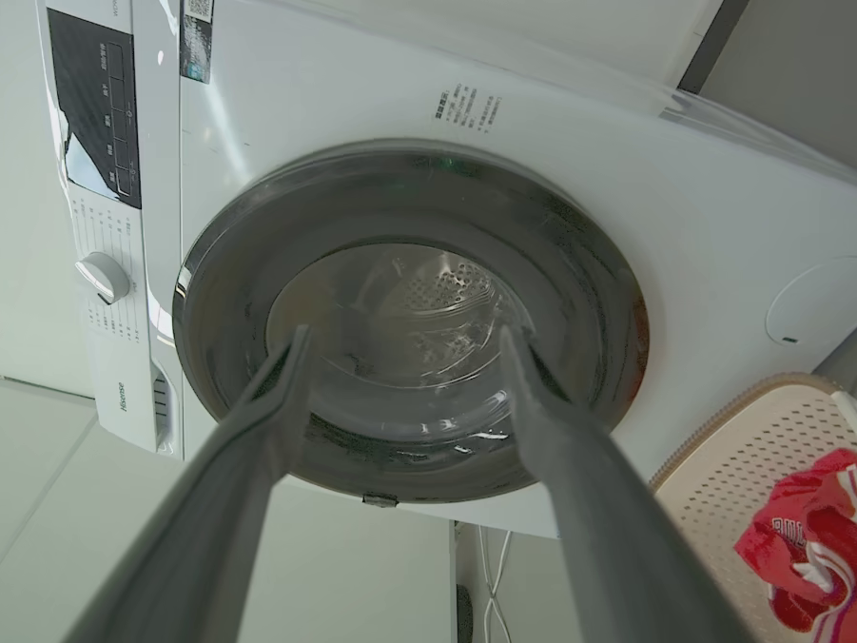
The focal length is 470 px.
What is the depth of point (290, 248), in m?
0.426
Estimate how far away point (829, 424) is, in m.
0.456
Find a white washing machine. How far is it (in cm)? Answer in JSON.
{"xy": [380, 190], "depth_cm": 37.4}
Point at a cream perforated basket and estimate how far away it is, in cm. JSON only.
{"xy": [795, 418], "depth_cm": 46.2}
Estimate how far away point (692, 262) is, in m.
0.439
